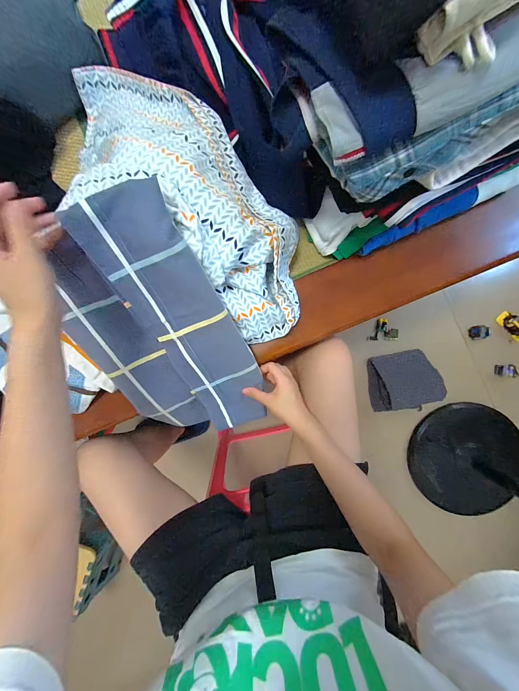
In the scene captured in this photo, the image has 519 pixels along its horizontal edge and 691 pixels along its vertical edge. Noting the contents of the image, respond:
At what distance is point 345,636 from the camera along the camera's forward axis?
0.22 metres

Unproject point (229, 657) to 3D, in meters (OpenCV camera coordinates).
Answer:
(-0.026, 0.264, 0.214)

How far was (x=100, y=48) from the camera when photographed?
0.49 metres

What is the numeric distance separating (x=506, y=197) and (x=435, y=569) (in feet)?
1.80

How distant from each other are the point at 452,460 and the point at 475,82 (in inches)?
40.12

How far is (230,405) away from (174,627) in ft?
1.11

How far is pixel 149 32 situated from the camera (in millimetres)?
417

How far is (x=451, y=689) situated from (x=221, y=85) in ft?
2.36

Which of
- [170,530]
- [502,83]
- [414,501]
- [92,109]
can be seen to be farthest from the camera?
[414,501]

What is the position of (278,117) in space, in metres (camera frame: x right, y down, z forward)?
(0.032, -0.376, 0.416)

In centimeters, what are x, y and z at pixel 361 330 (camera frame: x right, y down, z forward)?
(36.9, -5.5, 91.2)

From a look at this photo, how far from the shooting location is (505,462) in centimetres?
81.3

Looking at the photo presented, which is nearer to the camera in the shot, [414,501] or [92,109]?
[92,109]

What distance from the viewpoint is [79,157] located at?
51.0 centimetres

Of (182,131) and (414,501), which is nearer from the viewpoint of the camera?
(182,131)

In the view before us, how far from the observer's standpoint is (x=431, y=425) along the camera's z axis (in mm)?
900

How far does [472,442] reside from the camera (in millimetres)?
858

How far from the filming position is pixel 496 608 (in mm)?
204

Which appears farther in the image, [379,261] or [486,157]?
[379,261]

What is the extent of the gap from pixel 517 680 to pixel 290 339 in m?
0.40

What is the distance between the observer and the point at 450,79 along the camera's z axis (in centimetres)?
22.2

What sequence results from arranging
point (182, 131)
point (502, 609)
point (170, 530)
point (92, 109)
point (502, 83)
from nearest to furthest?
point (502, 609) → point (502, 83) → point (182, 131) → point (170, 530) → point (92, 109)

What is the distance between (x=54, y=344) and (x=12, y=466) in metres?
0.12
